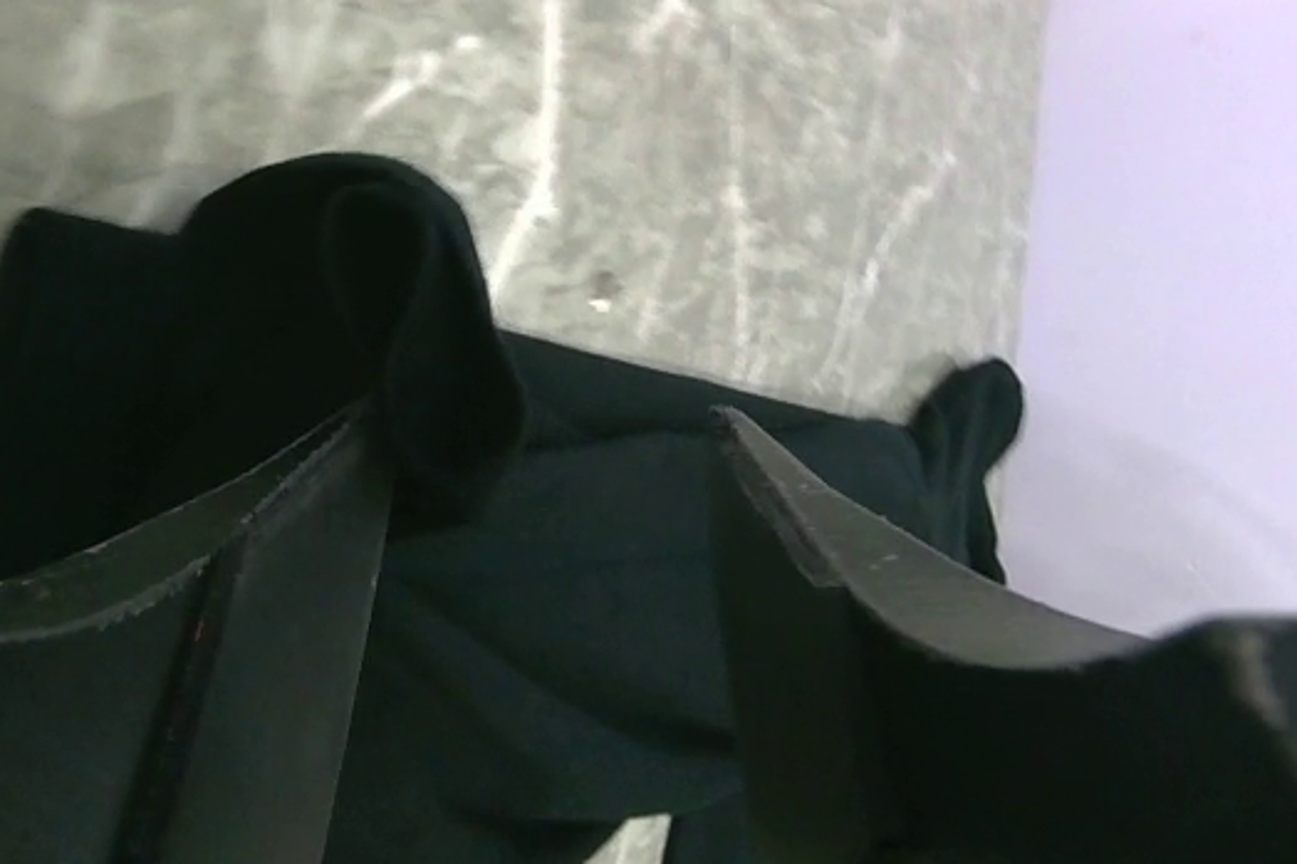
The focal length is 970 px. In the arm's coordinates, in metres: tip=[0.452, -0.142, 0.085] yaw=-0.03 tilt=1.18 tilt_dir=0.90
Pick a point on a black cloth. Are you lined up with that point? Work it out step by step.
Black cloth: pixel (543, 689)
Where the gripper would land if lowered vertically: (451, 413)
Error right in the image ≈ 0.072 m
Error up in the image ≈ -0.082 m
Image right, in the arm's axes = (cos(yaw), sin(yaw)) = (cos(-0.03), sin(-0.03)) = (1.000, -0.030)
Image up, in the arm's axes = (-sin(yaw), cos(yaw)) = (0.030, 1.000)
Move = error right × image right + error up × image up = 0.072 × (1.000, -0.030) + (-0.082) × (0.030, 1.000) = (0.070, -0.084) m
Target = tip + move = (0.452, -0.142) + (0.070, -0.084) = (0.522, -0.226) m
Distance to move = √(0.070² + (-0.084)²) = 0.109 m
Lined up (within 0.02 m)? 0.109 ≥ 0.02, so no
